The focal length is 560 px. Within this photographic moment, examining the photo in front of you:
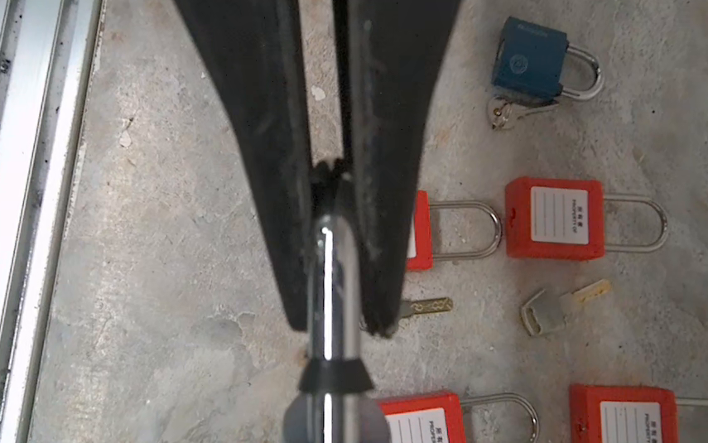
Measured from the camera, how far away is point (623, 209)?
0.328 metres

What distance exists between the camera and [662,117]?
0.340 m

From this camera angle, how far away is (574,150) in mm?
331

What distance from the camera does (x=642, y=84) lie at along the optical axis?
34.2cm

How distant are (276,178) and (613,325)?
29.2 cm

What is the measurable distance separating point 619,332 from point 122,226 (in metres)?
0.277

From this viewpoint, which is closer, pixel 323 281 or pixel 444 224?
pixel 323 281

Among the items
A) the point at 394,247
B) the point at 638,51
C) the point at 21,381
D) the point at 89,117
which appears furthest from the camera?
the point at 638,51

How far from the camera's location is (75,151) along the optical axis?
302 mm

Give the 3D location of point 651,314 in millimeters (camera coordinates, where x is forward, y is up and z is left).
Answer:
(320, -48, -162)

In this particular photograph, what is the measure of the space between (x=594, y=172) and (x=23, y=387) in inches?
12.95

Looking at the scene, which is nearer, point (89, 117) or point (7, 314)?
point (7, 314)

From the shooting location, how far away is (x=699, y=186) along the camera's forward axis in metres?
0.335

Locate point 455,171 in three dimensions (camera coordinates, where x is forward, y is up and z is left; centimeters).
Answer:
(32.1, 2.5, -5.5)

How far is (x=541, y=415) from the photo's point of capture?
30.4cm

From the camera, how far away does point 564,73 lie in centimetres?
33.8

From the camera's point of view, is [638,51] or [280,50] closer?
[280,50]

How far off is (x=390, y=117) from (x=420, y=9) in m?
0.012

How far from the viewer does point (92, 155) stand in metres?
0.302

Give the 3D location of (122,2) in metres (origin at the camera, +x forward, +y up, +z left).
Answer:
(0.317, 0.119, 0.136)

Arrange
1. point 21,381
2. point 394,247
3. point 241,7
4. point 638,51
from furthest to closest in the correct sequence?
point 638,51
point 21,381
point 394,247
point 241,7

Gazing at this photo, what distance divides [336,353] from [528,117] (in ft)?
0.937

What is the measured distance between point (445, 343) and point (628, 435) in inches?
3.80
